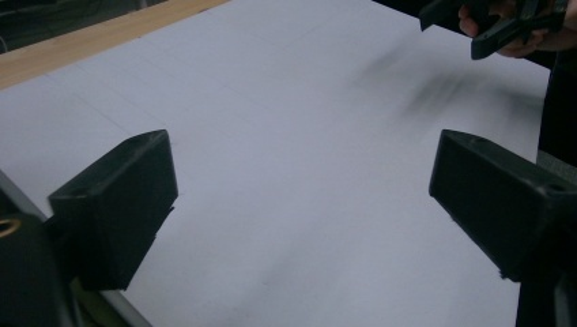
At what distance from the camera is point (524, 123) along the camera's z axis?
1.273 feet

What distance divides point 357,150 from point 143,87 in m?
0.247

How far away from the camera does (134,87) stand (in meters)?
0.329

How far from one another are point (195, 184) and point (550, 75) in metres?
0.581

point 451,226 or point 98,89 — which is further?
point 98,89

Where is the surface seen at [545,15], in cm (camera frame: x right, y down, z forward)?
(27.8, -16.1, 31.9)

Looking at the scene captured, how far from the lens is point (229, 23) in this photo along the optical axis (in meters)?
0.450

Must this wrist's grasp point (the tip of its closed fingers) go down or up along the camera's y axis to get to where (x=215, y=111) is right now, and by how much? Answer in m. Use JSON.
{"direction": "up", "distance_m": 0.053}

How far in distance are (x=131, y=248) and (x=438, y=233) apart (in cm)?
26.1

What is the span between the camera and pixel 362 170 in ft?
0.975

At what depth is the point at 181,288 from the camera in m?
0.205

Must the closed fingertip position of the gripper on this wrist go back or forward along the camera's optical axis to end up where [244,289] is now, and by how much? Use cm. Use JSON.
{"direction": "forward", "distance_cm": 10.3}

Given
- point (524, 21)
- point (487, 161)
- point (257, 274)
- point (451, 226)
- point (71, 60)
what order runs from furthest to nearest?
point (71, 60), point (524, 21), point (451, 226), point (257, 274), point (487, 161)

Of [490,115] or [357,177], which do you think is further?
[490,115]

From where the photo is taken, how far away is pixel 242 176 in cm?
27.2

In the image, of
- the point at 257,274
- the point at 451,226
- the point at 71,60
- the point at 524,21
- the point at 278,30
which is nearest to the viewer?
the point at 257,274

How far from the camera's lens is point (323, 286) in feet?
0.719

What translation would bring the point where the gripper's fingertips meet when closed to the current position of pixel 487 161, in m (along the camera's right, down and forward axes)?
(0.045, 0.004, -0.034)

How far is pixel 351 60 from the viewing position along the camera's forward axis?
16.88 inches

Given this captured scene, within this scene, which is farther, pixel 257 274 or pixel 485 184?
pixel 257 274

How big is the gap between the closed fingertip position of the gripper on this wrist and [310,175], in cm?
17.8

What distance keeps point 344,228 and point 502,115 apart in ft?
0.994

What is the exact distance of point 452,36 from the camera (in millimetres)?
536

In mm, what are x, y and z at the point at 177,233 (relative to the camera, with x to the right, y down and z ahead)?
(-87, 54, 230)

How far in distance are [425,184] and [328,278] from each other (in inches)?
5.71

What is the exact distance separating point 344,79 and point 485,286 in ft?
0.912

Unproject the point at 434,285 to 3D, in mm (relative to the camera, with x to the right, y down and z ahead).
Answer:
(115, 96, 231)
